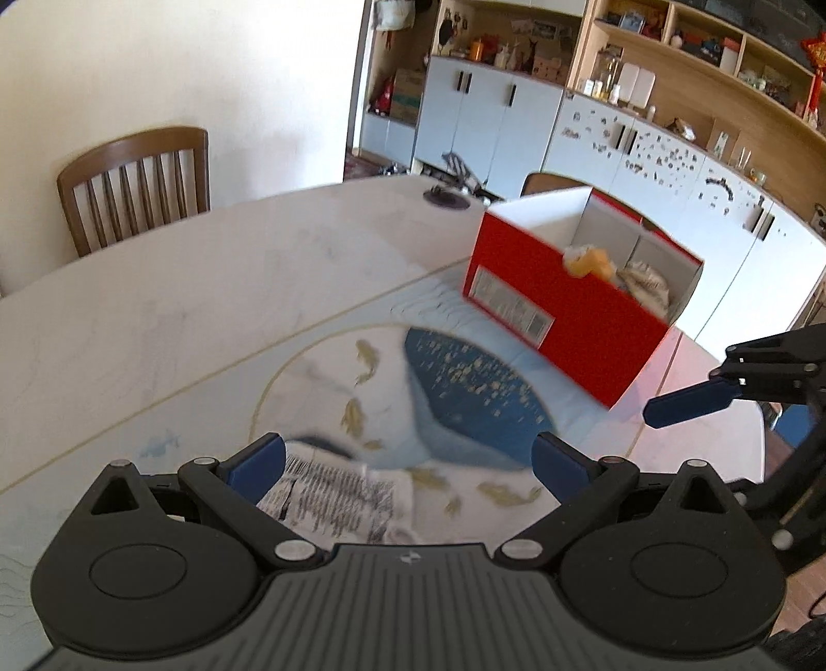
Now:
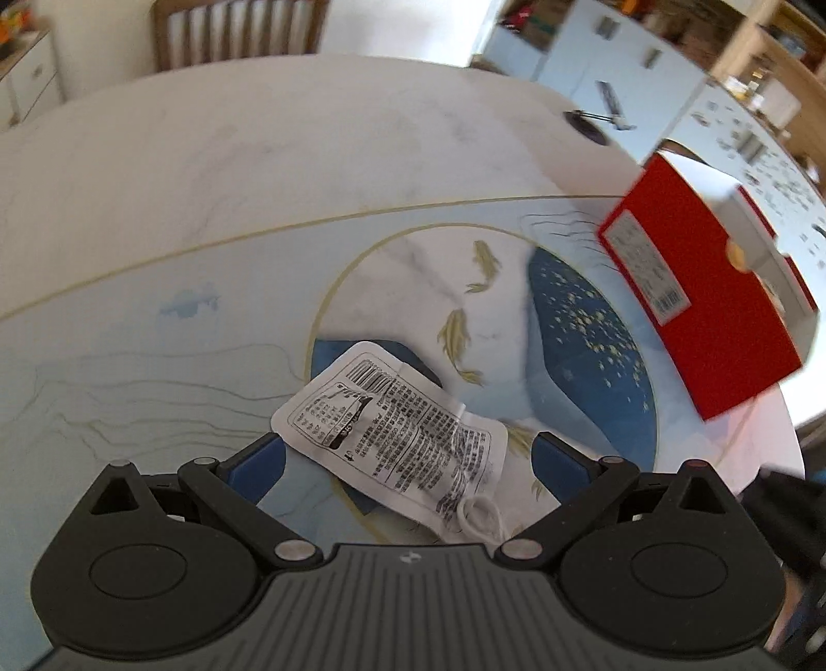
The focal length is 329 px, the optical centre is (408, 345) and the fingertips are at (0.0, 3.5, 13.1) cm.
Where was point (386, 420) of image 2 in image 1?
[310, 490]
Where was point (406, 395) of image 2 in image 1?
[321, 471]
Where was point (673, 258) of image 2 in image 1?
[528, 289]
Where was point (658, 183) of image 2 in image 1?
[493, 234]
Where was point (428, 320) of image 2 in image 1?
[331, 414]
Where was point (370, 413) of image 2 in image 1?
[298, 488]
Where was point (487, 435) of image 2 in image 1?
[394, 482]
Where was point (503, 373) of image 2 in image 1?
[399, 434]
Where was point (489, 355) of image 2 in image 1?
[384, 425]
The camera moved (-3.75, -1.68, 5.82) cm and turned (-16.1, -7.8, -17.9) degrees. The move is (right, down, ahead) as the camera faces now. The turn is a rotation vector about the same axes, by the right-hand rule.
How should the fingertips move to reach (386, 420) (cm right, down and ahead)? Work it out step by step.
Same point in image 1: (310, 490)
Lens distortion: too large to triangulate
Estimated depth ≈ 14.4 cm
Right of the camera = (x - centre x) · depth / focal length = (386 - 408) · 14.4 / 329 = -1.0 cm
Down from the camera = (y - centre y) · depth / focal length = (420 - 345) · 14.4 / 329 = 3.3 cm
From the fingertips = (right, down, depth) - fingertips = (-1.0, 3.3, 14.4) - (0.0, 3.5, 13.1) = (-1.0, -0.2, 1.3) cm
If I closed now, would that point be between the fingertips? maybe
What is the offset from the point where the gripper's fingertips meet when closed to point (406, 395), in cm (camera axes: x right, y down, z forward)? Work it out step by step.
Same point in image 1: (321, 471)
Lens distortion: too large to triangulate
Estimated depth ≈ 15.1 cm
Right of the camera = (x - centre x) · depth / focal length = (406 - 408) · 15.1 / 329 = -0.1 cm
Down from the camera = (y - centre y) · depth / focal length = (395 - 345) · 15.1 / 329 = 2.3 cm
From the fingertips = (right, down, depth) - fingertips = (-0.1, 2.3, 15.1) - (0.0, 3.5, 13.1) = (-0.1, -1.2, 2.0) cm
If I closed now, would that point be between the fingertips? no
